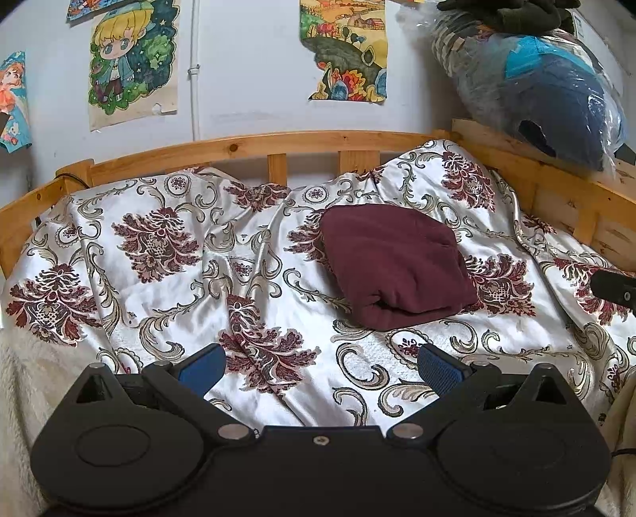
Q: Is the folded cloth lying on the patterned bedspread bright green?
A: No, the folded cloth on the bedspread is dark red.
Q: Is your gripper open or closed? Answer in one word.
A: Open
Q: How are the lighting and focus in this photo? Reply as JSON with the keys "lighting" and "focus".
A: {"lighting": "bright", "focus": "sharp"}
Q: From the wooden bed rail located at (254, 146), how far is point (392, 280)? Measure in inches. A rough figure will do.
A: Roughly 20 inches.
